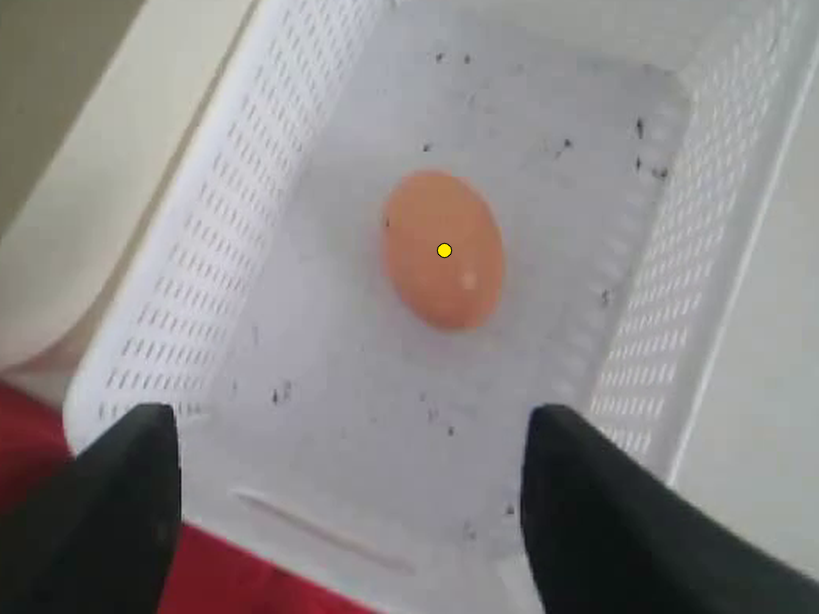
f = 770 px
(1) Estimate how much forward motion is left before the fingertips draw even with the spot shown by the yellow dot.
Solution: 16.1 centimetres
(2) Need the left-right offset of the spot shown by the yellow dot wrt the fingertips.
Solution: right by 3.8 centimetres
